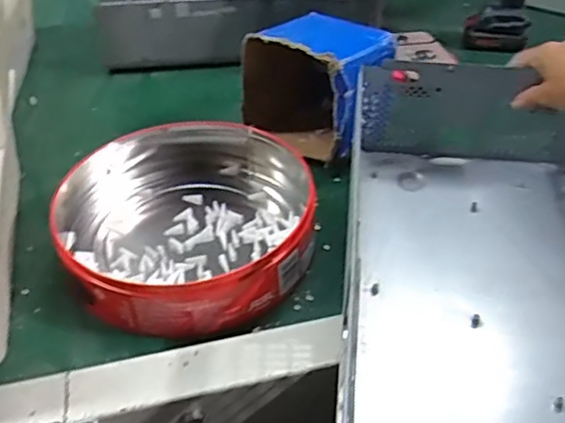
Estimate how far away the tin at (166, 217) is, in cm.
61.3
